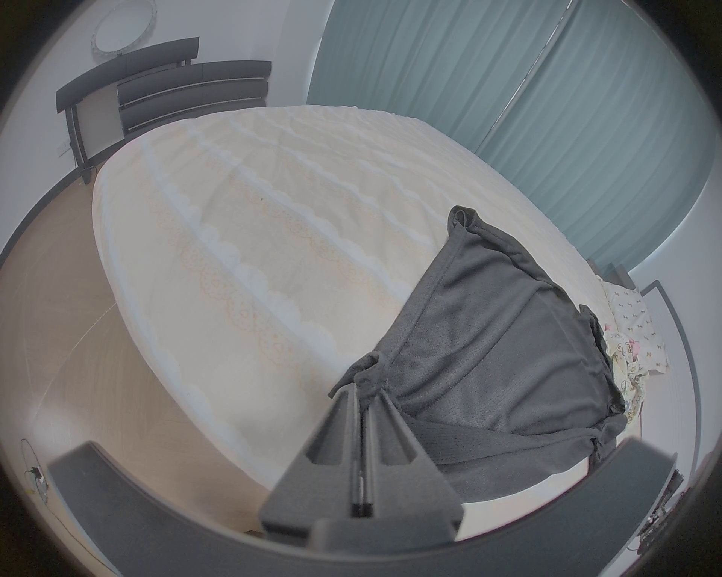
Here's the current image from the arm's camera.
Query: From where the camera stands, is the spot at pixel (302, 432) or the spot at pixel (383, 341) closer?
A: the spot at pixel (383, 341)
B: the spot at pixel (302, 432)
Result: B
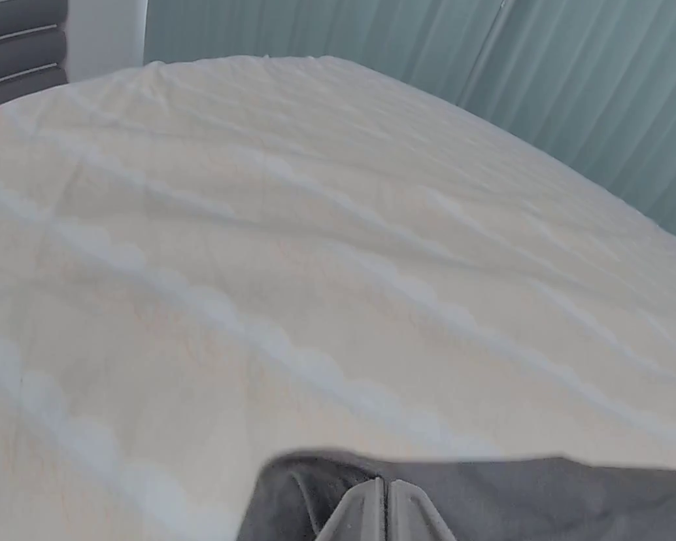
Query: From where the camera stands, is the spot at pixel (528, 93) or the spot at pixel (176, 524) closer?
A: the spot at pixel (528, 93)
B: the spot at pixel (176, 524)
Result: B
